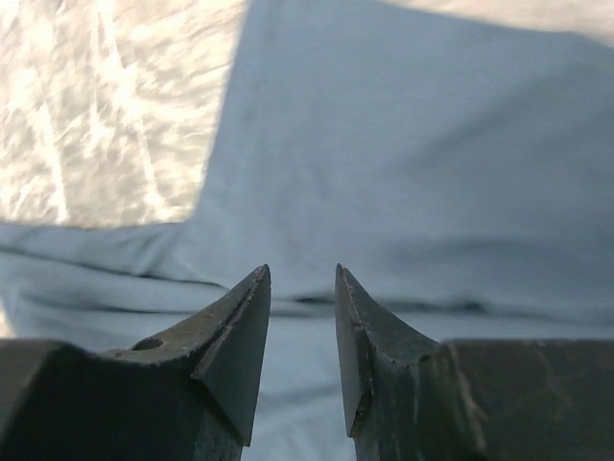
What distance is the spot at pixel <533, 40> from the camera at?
Roughly 18.5 centimeters
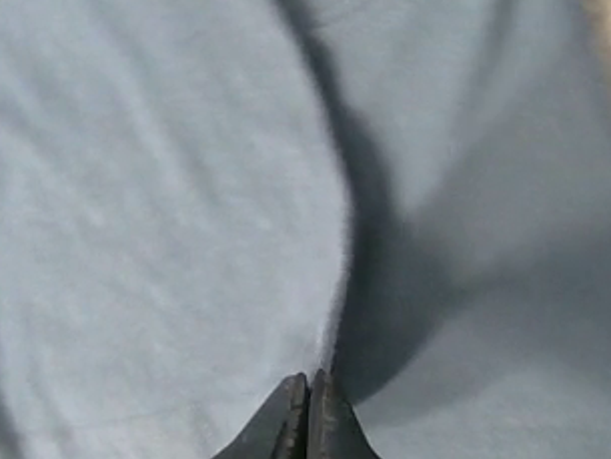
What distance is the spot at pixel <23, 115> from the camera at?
Roughly 24.0 centimeters
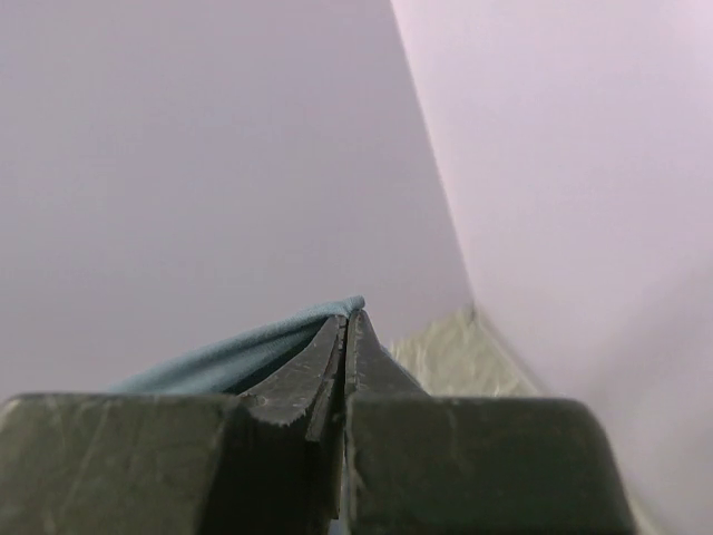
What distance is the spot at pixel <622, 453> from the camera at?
Roughly 56.6 centimeters
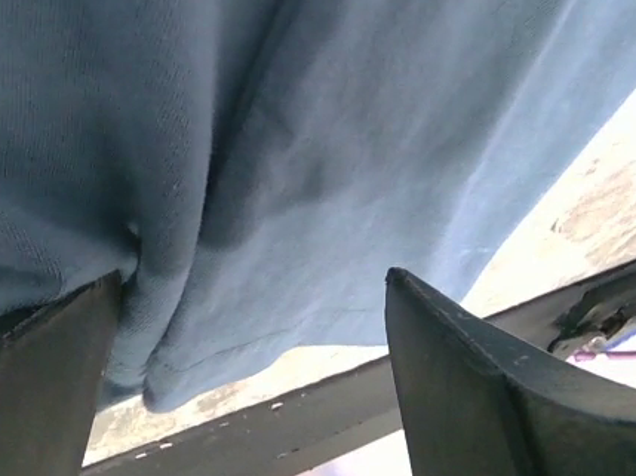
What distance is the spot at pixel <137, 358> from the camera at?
Roughly 16.2 centimeters
